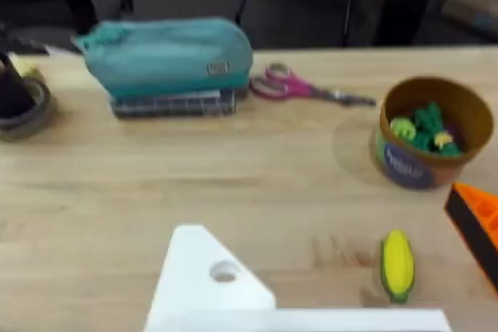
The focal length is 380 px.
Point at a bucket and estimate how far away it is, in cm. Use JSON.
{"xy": [422, 170], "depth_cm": 50.0}
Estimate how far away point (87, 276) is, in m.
0.47
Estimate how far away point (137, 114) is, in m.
0.61
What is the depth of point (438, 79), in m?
0.54
